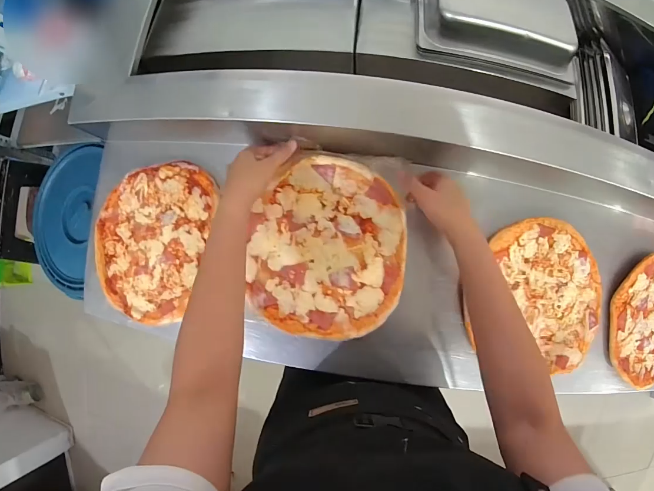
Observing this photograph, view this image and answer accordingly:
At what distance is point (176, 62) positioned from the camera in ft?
1.641

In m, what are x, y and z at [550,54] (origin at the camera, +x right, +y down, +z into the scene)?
(0.328, -0.281, 0.401)

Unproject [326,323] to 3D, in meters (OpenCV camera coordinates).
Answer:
(-0.001, 0.104, 0.480)

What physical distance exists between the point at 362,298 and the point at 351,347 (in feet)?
0.266

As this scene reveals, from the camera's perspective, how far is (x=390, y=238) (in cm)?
48.8

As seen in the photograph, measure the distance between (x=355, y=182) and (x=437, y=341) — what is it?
0.258 meters

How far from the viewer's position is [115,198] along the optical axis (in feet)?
1.727

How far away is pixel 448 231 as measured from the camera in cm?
37.3

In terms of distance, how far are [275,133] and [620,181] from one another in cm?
52.9

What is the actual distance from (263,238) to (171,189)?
0.173 meters

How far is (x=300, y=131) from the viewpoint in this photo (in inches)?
18.47

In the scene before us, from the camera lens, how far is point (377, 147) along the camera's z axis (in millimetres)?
484

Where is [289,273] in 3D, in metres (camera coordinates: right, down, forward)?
(-0.051, 0.038, 0.499)

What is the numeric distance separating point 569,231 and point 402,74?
346mm

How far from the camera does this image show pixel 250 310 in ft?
1.613

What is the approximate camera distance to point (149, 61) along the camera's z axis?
50.8 cm

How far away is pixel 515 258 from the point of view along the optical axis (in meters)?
0.471
